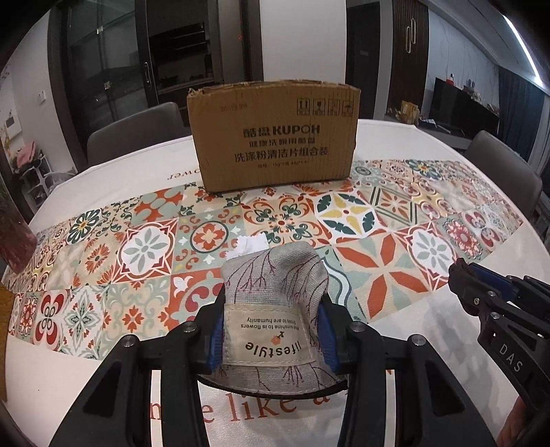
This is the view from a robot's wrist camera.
deeper object, the spot at pixel (258, 102) vs the spot at pixel (386, 203) ... The spot at pixel (386, 203).
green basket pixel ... Can't see any green basket.
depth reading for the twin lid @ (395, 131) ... Twin lid not visible.
